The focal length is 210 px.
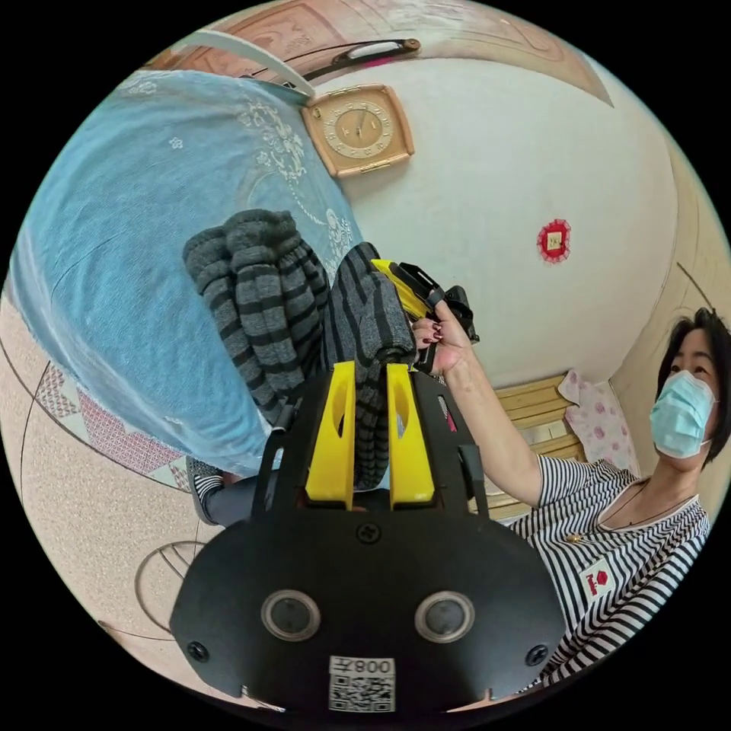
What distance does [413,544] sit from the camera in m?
0.044

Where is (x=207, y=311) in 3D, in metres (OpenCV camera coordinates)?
(-0.190, -0.071, 0.202)

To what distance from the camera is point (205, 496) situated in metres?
0.560

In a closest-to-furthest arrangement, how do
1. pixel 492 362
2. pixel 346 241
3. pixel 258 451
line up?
pixel 258 451
pixel 346 241
pixel 492 362

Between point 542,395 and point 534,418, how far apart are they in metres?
0.321

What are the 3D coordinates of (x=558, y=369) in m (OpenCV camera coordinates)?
(2.254, -0.035, 1.952)

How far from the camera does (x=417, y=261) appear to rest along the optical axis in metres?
1.214

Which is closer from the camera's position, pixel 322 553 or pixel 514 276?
pixel 322 553

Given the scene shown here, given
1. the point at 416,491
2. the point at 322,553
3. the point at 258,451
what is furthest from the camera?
the point at 258,451

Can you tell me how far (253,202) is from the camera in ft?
0.963

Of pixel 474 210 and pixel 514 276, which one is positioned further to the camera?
pixel 514 276

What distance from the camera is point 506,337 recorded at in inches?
65.56

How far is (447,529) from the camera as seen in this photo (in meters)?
0.047

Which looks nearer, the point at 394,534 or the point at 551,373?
the point at 394,534

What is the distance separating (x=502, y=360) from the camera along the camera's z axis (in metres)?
1.914

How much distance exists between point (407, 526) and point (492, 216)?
57.67 inches

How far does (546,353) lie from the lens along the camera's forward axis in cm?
176.9

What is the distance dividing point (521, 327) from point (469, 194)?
120.3 cm

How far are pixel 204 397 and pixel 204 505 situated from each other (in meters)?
0.702

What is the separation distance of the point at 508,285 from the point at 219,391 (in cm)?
170.8

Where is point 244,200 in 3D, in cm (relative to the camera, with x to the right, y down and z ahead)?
(-22.6, -31.1, 27.2)

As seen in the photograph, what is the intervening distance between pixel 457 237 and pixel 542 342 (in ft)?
4.582

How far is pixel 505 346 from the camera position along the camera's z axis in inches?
69.27
